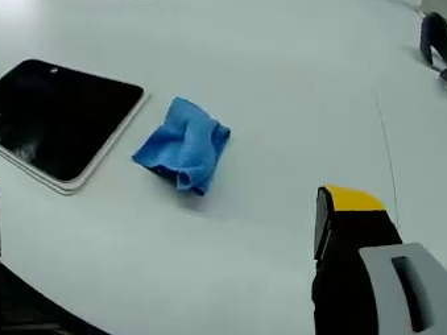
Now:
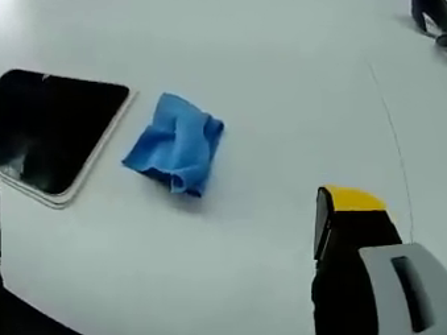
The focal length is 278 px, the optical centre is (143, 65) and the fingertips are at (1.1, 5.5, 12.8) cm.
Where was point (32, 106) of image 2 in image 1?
[47, 96]
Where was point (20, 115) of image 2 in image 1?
[35, 103]
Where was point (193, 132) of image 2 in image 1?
[202, 135]
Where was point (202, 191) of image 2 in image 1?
[206, 191]
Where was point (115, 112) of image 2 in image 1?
[128, 110]
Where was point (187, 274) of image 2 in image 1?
[186, 268]
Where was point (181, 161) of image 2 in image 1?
[188, 161]
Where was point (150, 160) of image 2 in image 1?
[159, 157]
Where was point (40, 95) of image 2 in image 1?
[56, 87]
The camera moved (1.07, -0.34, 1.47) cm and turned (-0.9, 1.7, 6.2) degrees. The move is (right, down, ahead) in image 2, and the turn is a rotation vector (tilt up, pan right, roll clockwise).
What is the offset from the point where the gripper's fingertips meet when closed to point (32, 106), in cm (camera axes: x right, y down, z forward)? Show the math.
Match in image 1: (47, 96)
Lens distortion: too large to triangulate
Depth by eye ≈ 33.0 cm
Right of the camera ≈ -14.1 cm
Down from the camera ≈ 5.2 cm
From the fingertips = (right, down, depth) − fingertips = (-14.1, 5.2, 33.0) − (1.1, 5.5, 12.8) = (-15.2, -0.3, 20.2) cm
Would the fingertips close on that exact spot? no
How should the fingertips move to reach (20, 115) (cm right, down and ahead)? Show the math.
Match in image 1: (35, 103)
Lens distortion: too large to triangulate
Depth by eye ≈ 31.8 cm
Right of the camera ≈ -15.3 cm
Down from the camera ≈ 6.3 cm
From the fingertips = (right, down, depth) − fingertips = (-15.3, 6.3, 31.8) − (1.1, 5.5, 12.8) = (-16.4, 0.8, 19.0) cm
Would the fingertips close on that exact spot? no
